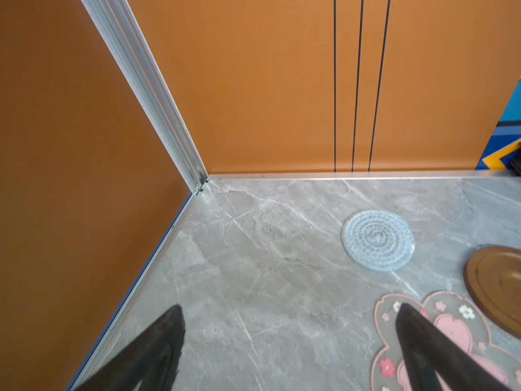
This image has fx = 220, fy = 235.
<question>Check: the pink flower coaster near <449, 310> lies to the left of the end effector? Return JSON.</question>
<answer>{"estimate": false}</answer>
<question>Check: the grey-white spiral coaster near <377, 238> lies to the left of the end effector? Return JSON.</question>
<answer>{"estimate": false}</answer>
